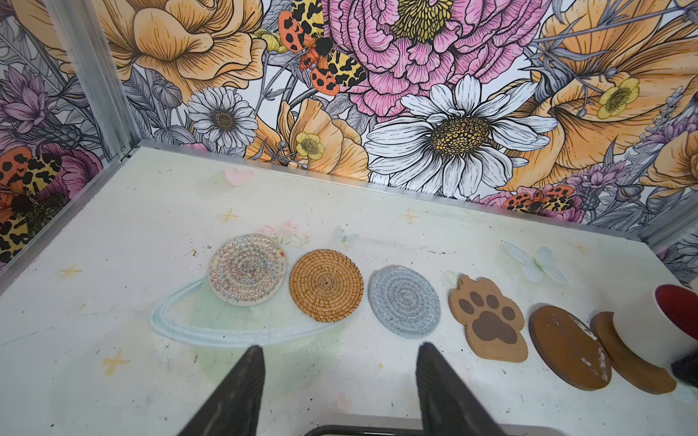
Question: Let me check the distance from the end brown disc @ [636, 371] to the paw mat @ [488, 318]. (in cm)
Answer: 21.7

Question: how far away is the paw mat @ [488, 318] from the camera in this shot
(in cm)
Answer: 42.0

Question: is the end brown disc @ [636, 371] behind the point at [30, 307] depth-wise
True or false?
Answer: True.

Question: Estimate, in the real 3D scene, the distance from the point at [164, 304] to the rattan mat @ [326, 285]. (in cm)
Answer: 20.5

Question: From where this photo was taken, how far away is the rattan mat @ [326, 285] (cm)?
Answer: 39.5

Question: What is the distance between the camera and the point at [470, 286] (cm)?
Answer: 45.0

Question: So how much further back is the point at [613, 275] than the point at [57, 262], then (cm)?
Answer: 21.6

Question: Distance of the point at [67, 146] from the lens (cm)?
Answer: 42.0

